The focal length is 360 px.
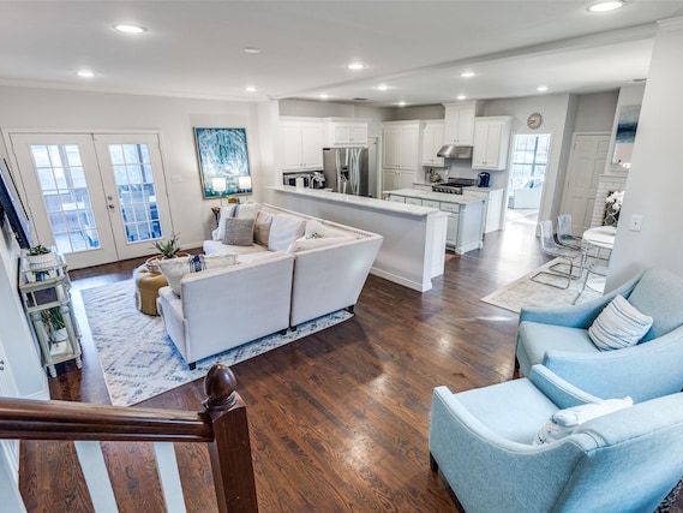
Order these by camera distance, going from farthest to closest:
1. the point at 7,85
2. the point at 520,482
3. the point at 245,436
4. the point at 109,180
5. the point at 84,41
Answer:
the point at 109,180 > the point at 7,85 > the point at 84,41 > the point at 520,482 > the point at 245,436

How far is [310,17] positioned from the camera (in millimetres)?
2400

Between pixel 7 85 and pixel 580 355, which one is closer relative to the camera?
pixel 580 355

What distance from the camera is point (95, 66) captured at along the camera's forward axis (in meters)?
3.92

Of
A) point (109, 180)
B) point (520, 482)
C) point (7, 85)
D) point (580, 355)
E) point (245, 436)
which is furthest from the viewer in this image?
point (109, 180)

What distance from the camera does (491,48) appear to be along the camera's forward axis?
10.4 feet

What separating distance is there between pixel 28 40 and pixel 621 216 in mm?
4864

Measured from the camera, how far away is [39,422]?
627 millimetres

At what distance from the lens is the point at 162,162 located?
6038 millimetres

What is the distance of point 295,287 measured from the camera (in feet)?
11.0

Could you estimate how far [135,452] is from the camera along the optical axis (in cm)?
231

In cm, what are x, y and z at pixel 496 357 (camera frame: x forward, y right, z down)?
(315, 138, 90)

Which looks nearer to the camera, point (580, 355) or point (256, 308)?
point (580, 355)

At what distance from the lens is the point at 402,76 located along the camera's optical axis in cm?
429

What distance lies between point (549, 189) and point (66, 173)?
8013mm

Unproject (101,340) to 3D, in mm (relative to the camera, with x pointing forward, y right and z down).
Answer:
(3582, -2324, 816)

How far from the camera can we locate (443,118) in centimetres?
833

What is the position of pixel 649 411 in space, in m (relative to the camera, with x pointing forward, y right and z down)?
(1.21, 1.07, 0.54)

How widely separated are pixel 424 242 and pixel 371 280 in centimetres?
102

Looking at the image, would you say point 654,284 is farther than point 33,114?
No

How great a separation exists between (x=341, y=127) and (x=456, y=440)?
6764 mm

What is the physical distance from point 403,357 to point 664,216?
2258 millimetres

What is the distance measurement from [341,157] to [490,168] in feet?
9.98
